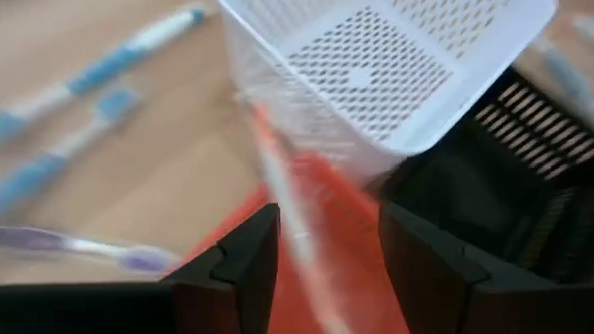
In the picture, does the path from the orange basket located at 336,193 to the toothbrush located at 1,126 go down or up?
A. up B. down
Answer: A
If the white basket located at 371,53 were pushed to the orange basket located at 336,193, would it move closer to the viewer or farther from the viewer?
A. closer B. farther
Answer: A
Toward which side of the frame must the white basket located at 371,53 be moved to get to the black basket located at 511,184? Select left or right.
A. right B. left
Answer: A
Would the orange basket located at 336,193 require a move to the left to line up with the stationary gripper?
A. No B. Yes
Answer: B
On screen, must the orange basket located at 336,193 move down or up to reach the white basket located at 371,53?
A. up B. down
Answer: A
